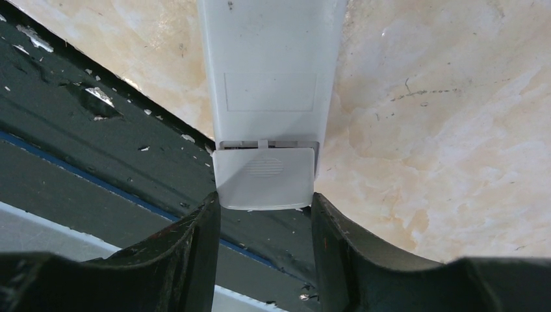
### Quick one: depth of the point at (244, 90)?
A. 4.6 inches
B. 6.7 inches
A

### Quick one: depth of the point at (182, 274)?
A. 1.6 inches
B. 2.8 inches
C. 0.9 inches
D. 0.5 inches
B

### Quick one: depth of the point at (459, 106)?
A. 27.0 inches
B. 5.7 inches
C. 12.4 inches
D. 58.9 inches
B

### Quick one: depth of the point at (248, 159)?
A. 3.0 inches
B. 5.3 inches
B

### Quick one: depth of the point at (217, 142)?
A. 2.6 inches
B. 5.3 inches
B

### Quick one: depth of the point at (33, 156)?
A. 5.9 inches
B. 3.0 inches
A

